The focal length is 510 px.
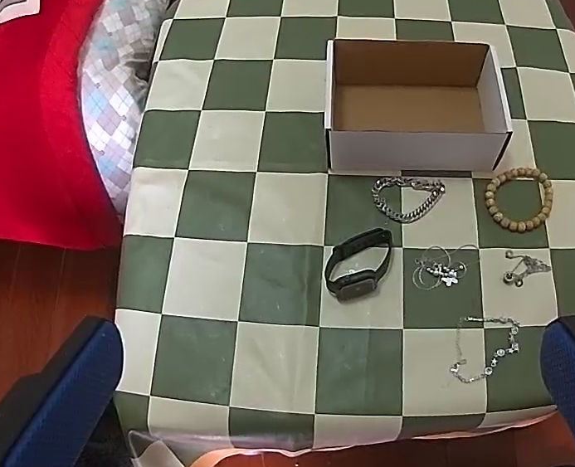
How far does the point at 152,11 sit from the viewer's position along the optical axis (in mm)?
671

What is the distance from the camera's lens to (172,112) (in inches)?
22.09

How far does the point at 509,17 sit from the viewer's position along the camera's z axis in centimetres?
58.0

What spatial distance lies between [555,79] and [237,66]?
1.270ft

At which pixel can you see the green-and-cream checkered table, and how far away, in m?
(243, 338), 0.450 m

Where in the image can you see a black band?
(359,263)

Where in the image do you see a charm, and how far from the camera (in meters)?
(440, 269), 0.455 meters

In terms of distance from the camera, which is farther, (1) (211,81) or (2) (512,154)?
(1) (211,81)

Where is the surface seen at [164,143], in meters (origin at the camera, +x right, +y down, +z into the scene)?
(-0.136, -0.096, 0.544)

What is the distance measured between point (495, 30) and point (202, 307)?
484 millimetres

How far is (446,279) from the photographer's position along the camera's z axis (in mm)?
451

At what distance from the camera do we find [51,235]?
756 mm

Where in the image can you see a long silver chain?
(484, 348)

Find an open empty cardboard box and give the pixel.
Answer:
(415, 105)

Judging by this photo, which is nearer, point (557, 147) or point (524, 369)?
point (524, 369)

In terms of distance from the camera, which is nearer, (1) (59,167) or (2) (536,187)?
(2) (536,187)

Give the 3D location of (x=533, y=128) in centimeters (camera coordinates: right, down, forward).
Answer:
(27.2, -11.1, 50.8)

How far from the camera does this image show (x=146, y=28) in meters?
0.65

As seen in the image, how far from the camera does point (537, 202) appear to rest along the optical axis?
1.550ft

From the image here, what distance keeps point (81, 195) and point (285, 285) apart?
0.35 m

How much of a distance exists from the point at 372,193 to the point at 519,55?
0.895 feet

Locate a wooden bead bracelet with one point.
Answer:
[518,197]

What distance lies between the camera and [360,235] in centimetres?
46.1
